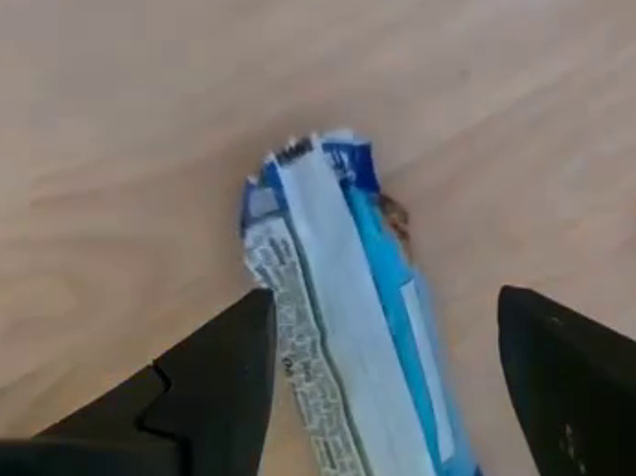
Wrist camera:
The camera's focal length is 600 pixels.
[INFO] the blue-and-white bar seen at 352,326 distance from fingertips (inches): 1.3
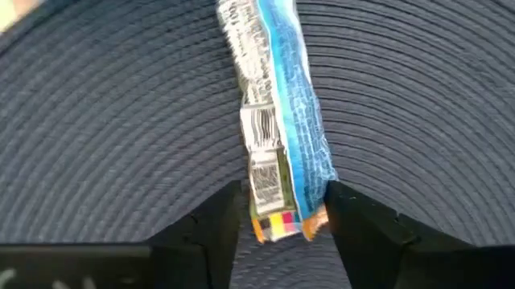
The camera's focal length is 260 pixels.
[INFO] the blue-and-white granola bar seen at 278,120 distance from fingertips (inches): 1.2
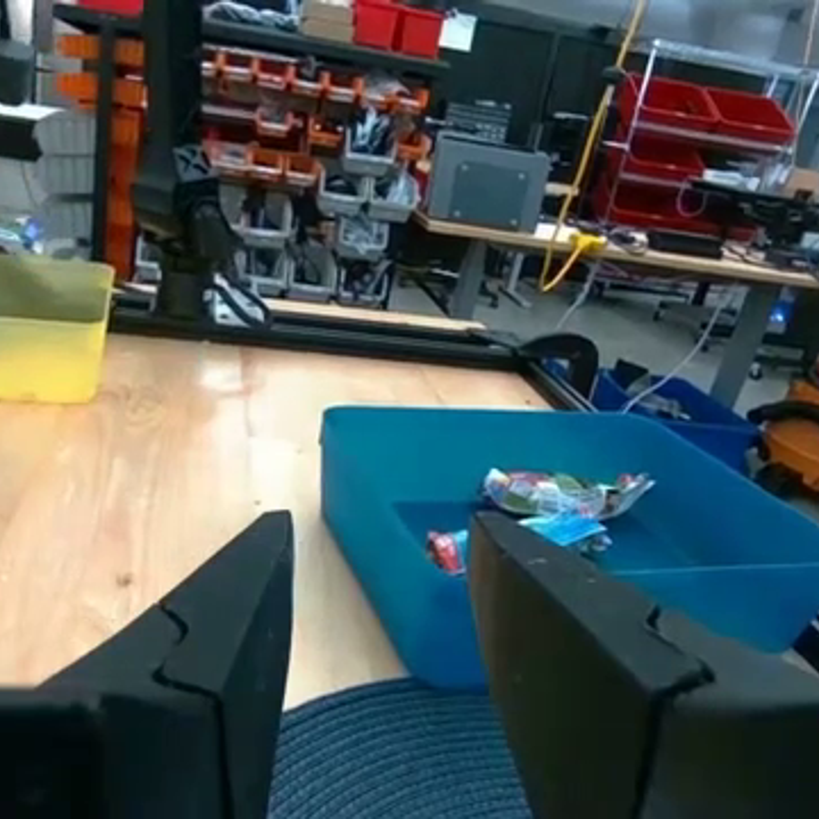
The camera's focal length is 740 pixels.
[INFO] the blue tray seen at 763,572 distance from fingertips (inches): 13.0
